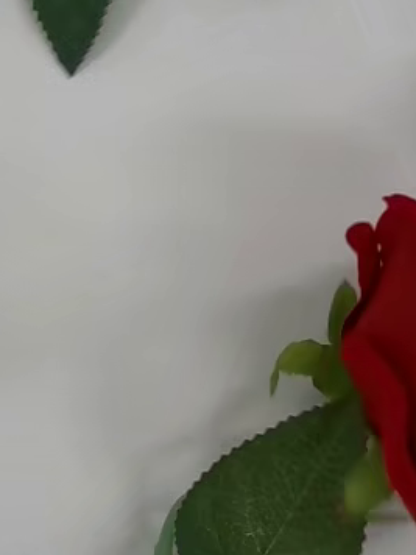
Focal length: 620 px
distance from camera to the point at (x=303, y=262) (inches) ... 7.6
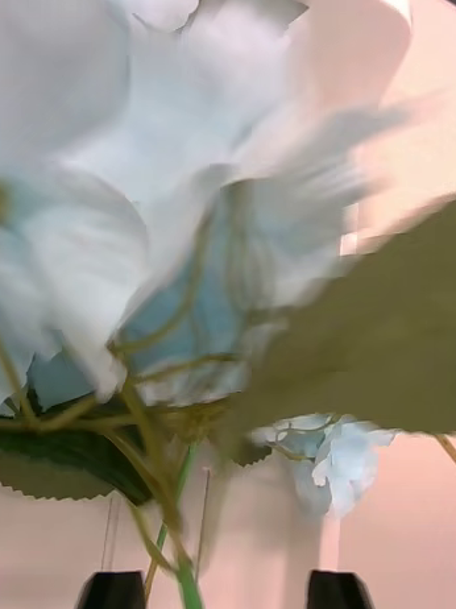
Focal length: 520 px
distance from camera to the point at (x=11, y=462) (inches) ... 9.2
